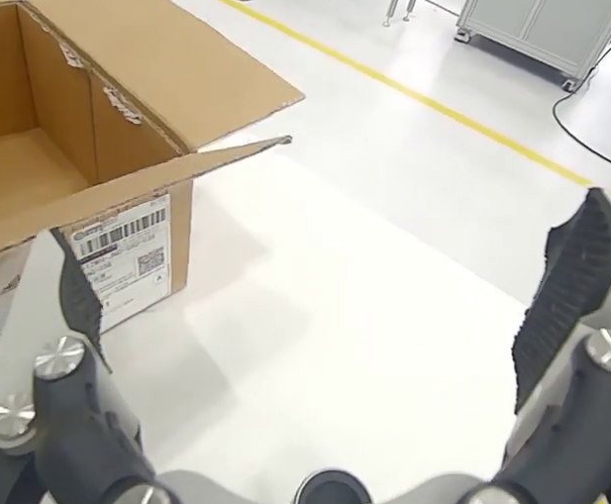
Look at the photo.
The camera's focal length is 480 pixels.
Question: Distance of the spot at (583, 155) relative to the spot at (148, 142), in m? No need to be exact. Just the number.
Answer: 2.44

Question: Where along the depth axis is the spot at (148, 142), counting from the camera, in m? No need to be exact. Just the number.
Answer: 0.39

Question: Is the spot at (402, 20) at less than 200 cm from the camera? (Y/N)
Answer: N

